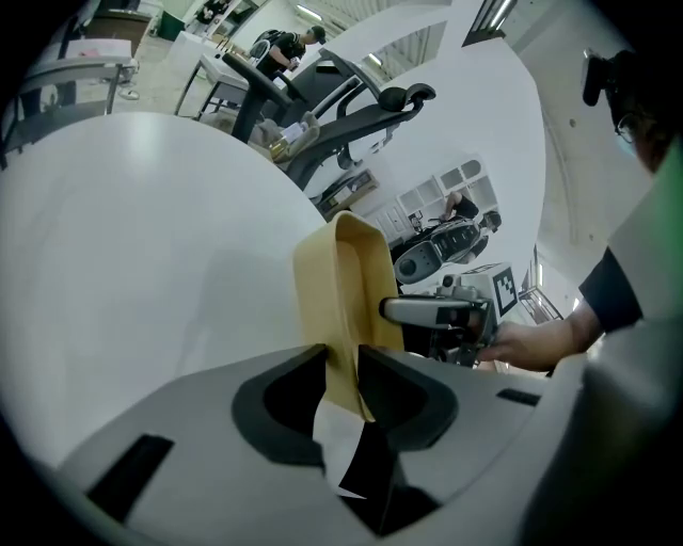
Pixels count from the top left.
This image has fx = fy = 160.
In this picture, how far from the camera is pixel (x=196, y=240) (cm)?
Depth: 12.8 centimetres.
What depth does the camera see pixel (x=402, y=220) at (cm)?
About 163.5 centimetres.
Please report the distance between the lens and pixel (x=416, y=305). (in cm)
14.4 centimetres, roughly.
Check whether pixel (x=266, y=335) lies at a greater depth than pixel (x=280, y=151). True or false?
False.
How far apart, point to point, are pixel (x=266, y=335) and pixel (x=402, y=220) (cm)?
Somewhere around 175.7 centimetres.
